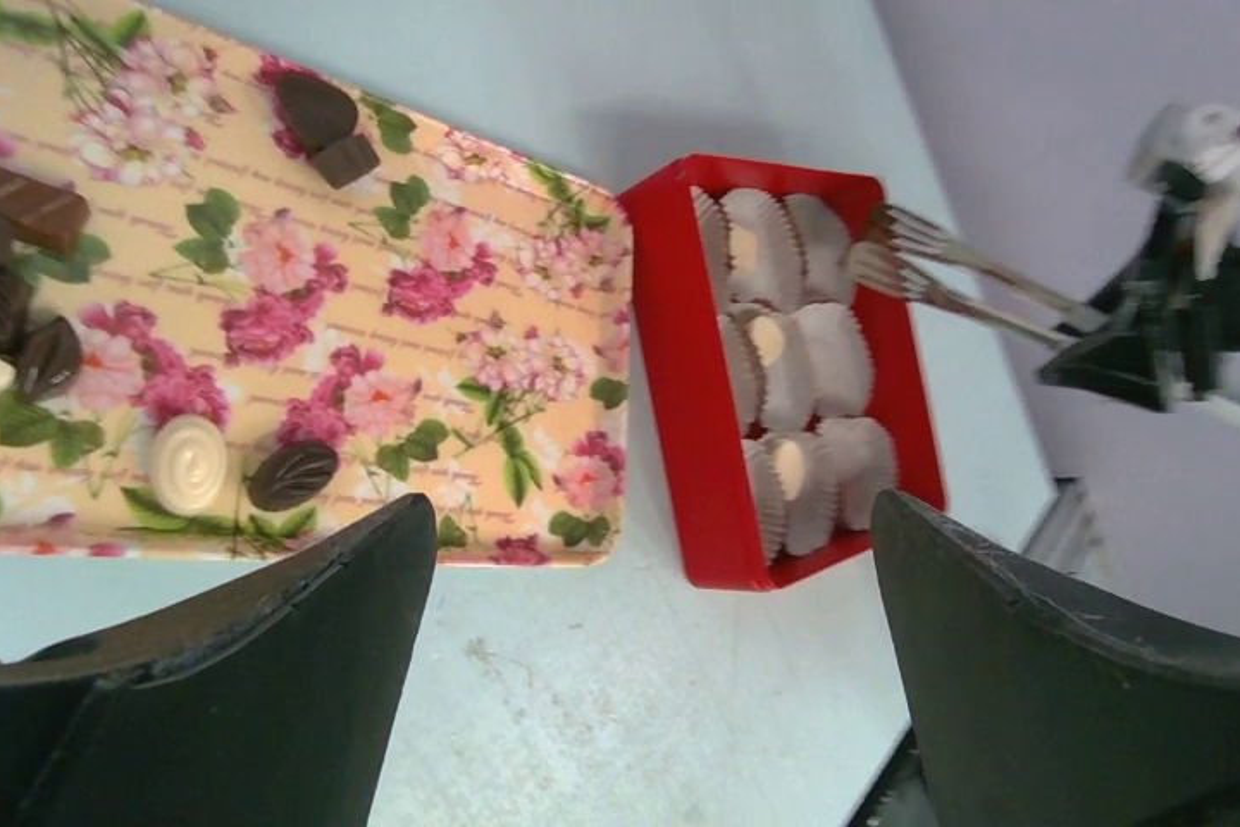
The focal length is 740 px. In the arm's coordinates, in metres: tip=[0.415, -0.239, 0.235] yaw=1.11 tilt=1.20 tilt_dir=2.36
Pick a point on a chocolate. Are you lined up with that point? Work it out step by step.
Chocolate: at (295, 472)
Spot straight below the gripper: (334, 539)
Gap right in the image ≈ -0.022 m
Gap up in the image ≈ 0.026 m
Image right, in the arm's axes = (cos(yaw), sin(yaw)) = (cos(1.11), sin(1.11)) = (0.445, 0.896)
Image up, in the arm's axes = (-sin(yaw), cos(yaw)) = (-0.896, 0.445)
Move = gap right · image right + gap up · image up = -0.022 · (0.445, 0.896) + 0.026 · (-0.896, 0.445) = (-0.033, -0.008) m
Target = tip + move = (0.415, -0.239) + (-0.033, -0.008) = (0.382, -0.247) m
Length of the move = √((-0.033)² + (-0.008)²) = 0.034 m
Lined up (within 0.02 m)? 0.034 ≥ 0.02, so no
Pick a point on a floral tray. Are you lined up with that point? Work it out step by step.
Floral tray: at (386, 317)
Spot straight below the gripper: (334, 539)
Gap right in the image ≈ 0.014 m
Gap up in the image ≈ 0.103 m
Image right, in the arm's axes = (cos(yaw), sin(yaw)) = (cos(1.11), sin(1.11)) = (0.445, 0.896)
Image up, in the arm's axes = (-sin(yaw), cos(yaw)) = (-0.896, 0.445)
Move = gap right · image right + gap up · image up = 0.014 · (0.445, 0.896) + 0.103 · (-0.896, 0.445) = (-0.086, 0.058) m
Target = tip + move = (0.415, -0.239) + (-0.086, 0.058) = (0.329, -0.181) m
Length of the move = √((-0.086)² + 0.058²) = 0.104 m
Lined up (within 0.02 m)? 0.104 ≥ 0.02, so no
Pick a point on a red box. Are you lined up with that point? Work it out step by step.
Red box: at (675, 309)
Spot straight below the gripper: (334, 539)
Gap right in the image ≈ 0.166 m
Gap up in the image ≈ 0.131 m
Image right, in the arm's axes = (cos(yaw), sin(yaw)) = (cos(1.11), sin(1.11)) = (0.445, 0.896)
Image up, in the arm's axes = (-sin(yaw), cos(yaw)) = (-0.896, 0.445)
Move = gap right · image right + gap up · image up = 0.166 · (0.445, 0.896) + 0.131 · (-0.896, 0.445) = (-0.044, 0.207) m
Target = tip + move = (0.415, -0.239) + (-0.044, 0.207) = (0.371, -0.032) m
Length of the move = √((-0.044)² + 0.207²) = 0.212 m
Lined up (within 0.02 m)? 0.212 ≥ 0.02, so no
